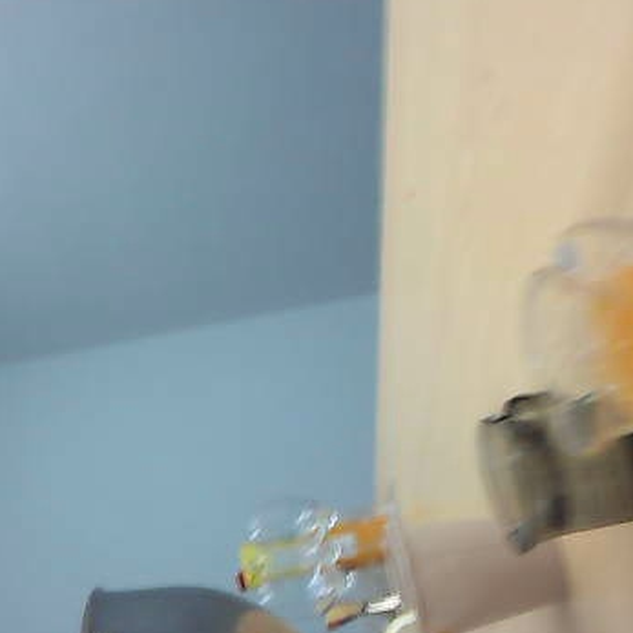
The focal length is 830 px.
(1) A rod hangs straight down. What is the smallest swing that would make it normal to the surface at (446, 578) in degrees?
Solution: 82
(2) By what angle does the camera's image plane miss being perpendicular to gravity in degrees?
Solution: 85
